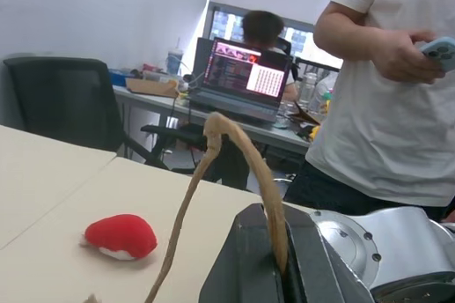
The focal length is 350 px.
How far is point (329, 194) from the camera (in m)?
0.905
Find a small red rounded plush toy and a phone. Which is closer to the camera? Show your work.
Small red rounded plush toy: pixel (124, 237), depth ~ 42.6 cm
Phone: pixel (452, 54), depth ~ 59.0 cm
Depths: 42.6 < 59.0
Closer: small red rounded plush toy
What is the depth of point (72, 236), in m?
0.461
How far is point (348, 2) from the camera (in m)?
0.775
